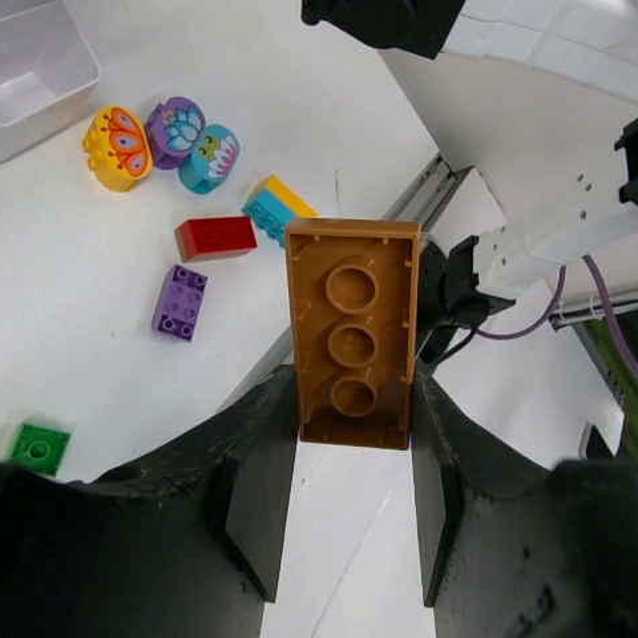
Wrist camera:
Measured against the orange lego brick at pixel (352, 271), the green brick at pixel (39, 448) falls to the left in the image.
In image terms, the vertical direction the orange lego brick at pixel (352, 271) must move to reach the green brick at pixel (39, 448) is down.
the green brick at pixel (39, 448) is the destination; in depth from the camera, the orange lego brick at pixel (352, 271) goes farther
